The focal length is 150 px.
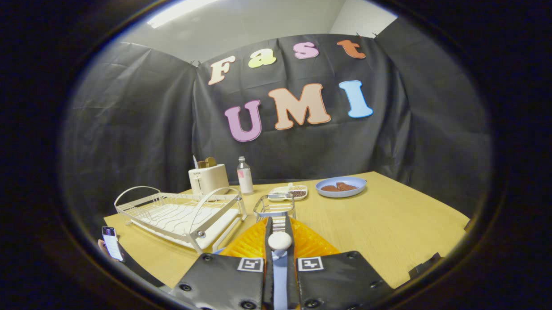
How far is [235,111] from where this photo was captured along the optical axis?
1.014m

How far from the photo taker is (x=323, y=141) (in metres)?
0.862

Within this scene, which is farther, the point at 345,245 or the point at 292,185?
the point at 292,185

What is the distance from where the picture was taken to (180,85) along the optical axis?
0.867 m

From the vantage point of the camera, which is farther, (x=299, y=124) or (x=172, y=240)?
(x=299, y=124)

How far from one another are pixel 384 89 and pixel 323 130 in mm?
561

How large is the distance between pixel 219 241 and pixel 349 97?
1.012 m

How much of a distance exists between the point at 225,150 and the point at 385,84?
1268mm

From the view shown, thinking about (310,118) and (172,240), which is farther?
(310,118)

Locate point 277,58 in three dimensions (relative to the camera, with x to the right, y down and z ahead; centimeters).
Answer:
(0.4, -86.5, 89.7)

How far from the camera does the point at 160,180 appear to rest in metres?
0.703

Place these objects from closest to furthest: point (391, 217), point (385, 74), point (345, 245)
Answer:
1. point (345, 245)
2. point (391, 217)
3. point (385, 74)

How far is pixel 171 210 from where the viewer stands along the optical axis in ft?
1.347

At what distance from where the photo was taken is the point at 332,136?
2.749ft

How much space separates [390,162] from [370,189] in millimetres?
404

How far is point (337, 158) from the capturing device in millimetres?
831

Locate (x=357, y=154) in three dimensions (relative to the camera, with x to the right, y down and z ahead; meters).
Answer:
(0.478, -0.009, 0.769)

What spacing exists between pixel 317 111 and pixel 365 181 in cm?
58.2

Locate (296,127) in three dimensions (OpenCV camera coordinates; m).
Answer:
(0.129, -0.204, 0.906)

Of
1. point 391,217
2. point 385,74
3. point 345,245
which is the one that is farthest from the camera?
point 385,74

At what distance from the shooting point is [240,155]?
1039 millimetres

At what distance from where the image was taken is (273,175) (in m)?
0.989

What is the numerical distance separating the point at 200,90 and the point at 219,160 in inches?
28.11
